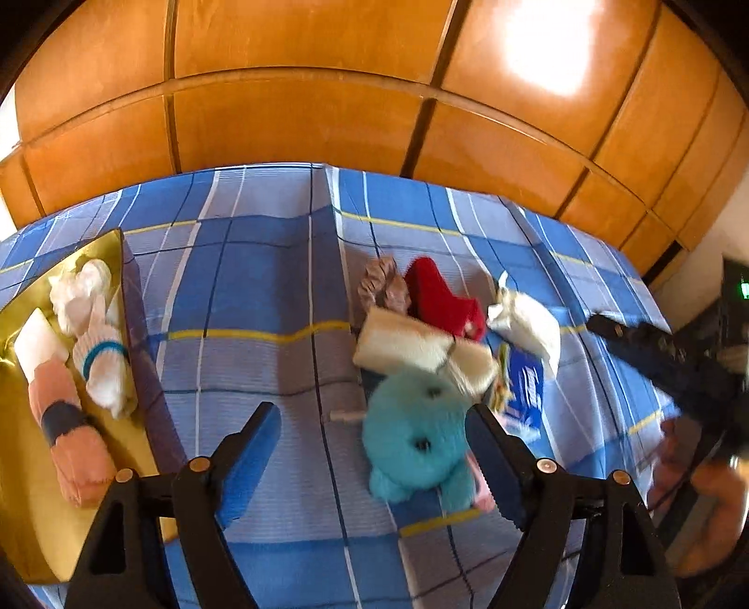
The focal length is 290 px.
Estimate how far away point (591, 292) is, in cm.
38.2
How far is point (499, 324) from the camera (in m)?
0.259
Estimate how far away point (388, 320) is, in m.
0.213
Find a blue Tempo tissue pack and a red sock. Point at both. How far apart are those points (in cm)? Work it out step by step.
Blue Tempo tissue pack: pixel (525, 389), depth ≈ 20.6 cm
Red sock: pixel (443, 298), depth ≈ 22.0 cm
Gap in the image plane ≈ 10.0 cm
Depth gap = 22.0 − 20.6 = 1.4 cm
Straight-line distance = √(gap in the image plane² + depth gap²) = √(10.0² + 1.4²) = 10.1 cm
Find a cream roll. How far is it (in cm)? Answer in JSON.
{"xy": [412, 345], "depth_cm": 19.4}
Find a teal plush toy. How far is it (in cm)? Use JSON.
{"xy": [414, 443], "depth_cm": 14.2}
